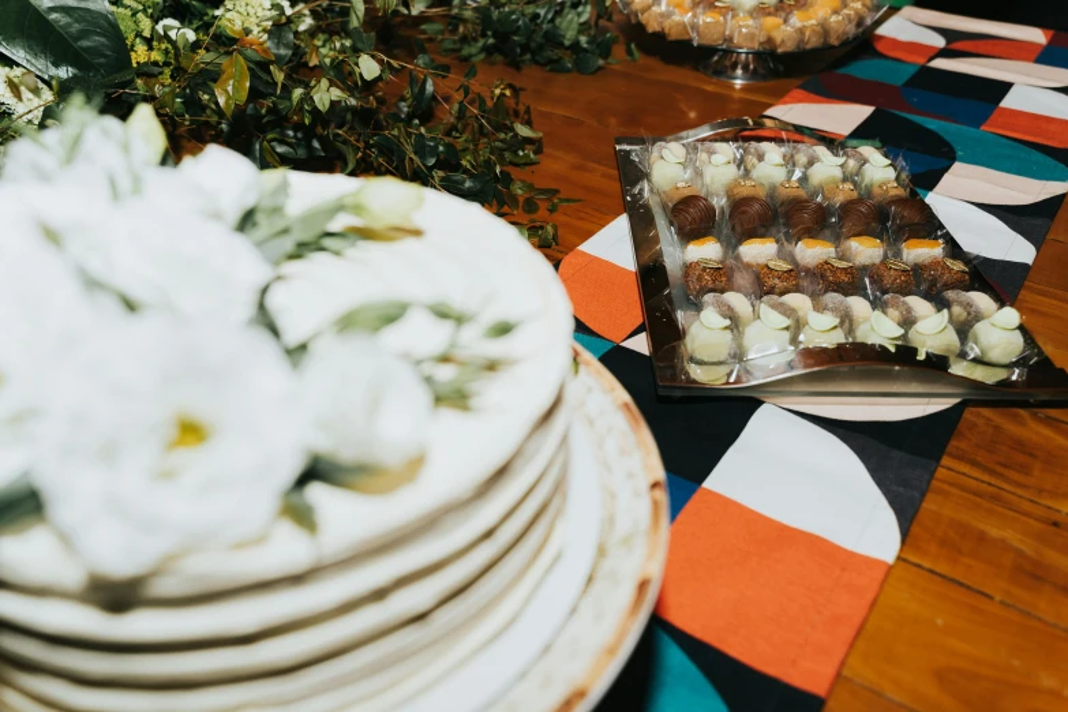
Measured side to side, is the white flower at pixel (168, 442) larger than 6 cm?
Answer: Yes
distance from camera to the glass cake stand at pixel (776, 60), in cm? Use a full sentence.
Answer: The depth of the glass cake stand at pixel (776, 60) is 110.4 cm.
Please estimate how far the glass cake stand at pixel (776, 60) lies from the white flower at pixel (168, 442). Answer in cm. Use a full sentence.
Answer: distance from the glass cake stand at pixel (776, 60) to the white flower at pixel (168, 442) is roughly 90.8 cm
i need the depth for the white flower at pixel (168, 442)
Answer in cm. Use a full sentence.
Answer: The camera is separated from the white flower at pixel (168, 442) by 33.6 cm.
